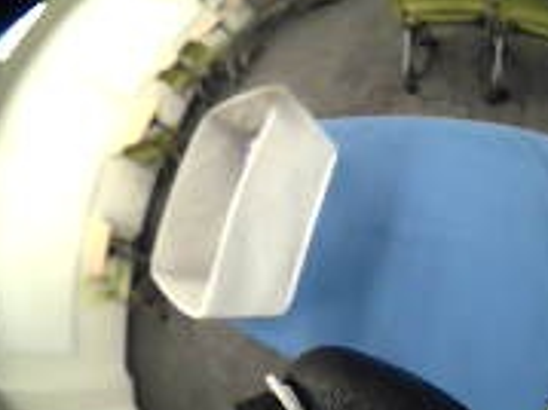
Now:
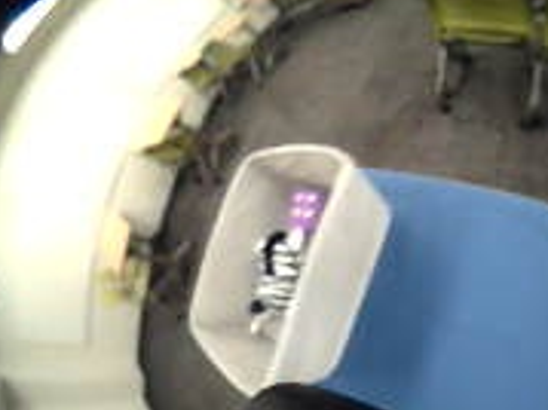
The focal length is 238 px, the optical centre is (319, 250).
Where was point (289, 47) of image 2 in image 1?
[264, 45]
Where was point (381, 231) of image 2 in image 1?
[328, 160]
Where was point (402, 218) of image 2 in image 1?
[351, 153]
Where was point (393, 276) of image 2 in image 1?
[344, 205]
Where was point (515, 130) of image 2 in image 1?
[481, 104]
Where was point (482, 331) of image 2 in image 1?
[439, 246]
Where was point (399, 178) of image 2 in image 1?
[350, 122]
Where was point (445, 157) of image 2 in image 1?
hidden
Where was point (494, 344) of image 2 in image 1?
[454, 257]
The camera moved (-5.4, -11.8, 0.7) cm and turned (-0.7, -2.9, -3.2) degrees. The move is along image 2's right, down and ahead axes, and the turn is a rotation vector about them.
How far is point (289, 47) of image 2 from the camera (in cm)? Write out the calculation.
Same point in image 1: (264, 45)
Lens distortion: too large to triangulate
Depth ≈ 196.9 cm
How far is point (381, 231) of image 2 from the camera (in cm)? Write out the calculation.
Same point in image 1: (328, 160)
Lens distortion: small
Without the rotation = (328, 160) rotated by (0.7, 2.9, 3.2) degrees = (345, 157)
Shift in y = 157 - 231 = -74 px
Pixels from centre = 157 - 250 = -93 px
Depth = (focal length · move down - pixels from centre · move ahead) / shift = (238 · (-11.8) - (-93) · 0.7) / (-74) = (-2808.4 - (-65.1)) / (-74) = -2743.3 / (-74) = 37.1 cm
